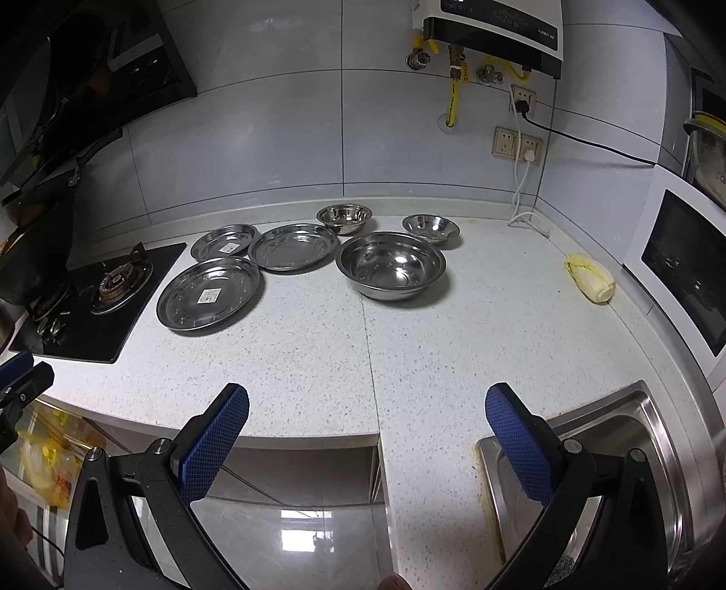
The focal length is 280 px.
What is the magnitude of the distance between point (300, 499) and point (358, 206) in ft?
3.181

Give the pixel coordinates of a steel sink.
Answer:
[621, 427]

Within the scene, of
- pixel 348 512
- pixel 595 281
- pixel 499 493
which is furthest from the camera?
pixel 348 512

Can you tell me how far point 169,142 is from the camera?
50.8 centimetres

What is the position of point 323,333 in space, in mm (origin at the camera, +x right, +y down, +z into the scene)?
(-52, 36, 401)

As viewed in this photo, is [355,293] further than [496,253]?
No

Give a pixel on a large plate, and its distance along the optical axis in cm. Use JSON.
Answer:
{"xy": [209, 294], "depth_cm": 47.1}

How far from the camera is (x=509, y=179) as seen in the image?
2.198 ft

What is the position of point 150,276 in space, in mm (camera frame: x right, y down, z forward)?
(-492, -76, 524)

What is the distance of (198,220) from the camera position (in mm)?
659

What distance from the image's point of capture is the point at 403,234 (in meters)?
0.525

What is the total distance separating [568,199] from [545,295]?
35.3 centimetres

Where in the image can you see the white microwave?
(680, 263)

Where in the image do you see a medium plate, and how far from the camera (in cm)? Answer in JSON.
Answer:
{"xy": [293, 246], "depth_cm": 58.9}

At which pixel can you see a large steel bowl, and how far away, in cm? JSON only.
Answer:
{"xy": [393, 264], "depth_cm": 52.2}

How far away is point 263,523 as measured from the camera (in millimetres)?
775

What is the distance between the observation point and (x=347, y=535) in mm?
758

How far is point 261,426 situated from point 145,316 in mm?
352

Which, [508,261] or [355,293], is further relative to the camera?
[508,261]

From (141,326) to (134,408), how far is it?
18.6 cm

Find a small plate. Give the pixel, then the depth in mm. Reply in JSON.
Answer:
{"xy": [225, 242], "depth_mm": 623}

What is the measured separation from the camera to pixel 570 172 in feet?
1.752

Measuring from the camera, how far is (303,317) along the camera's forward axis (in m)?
0.426
